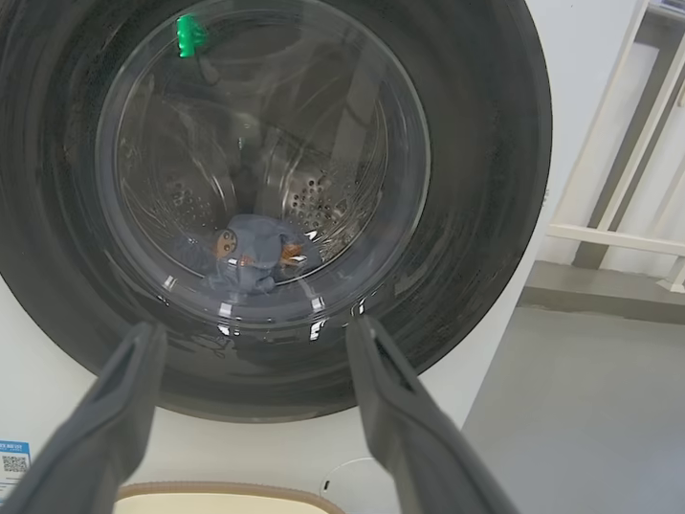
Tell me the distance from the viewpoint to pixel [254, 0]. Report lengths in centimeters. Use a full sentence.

In this image, the depth of pixel [254, 0] is roughly 33 cm.

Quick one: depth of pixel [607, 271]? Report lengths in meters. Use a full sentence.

Pixel [607, 271] lies at roughly 1.34 m from the camera.

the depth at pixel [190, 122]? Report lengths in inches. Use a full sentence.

In camera coordinates, pixel [190, 122] has a depth of 16 in.

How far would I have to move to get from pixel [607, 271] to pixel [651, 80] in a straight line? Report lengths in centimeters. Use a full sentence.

The distance separating pixel [607, 271] and pixel [651, 80] is roughly 48 cm.

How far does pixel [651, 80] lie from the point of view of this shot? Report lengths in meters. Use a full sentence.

The z-distance from the camera to pixel [651, 80] is 1.15 m.

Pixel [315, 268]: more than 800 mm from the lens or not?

No.

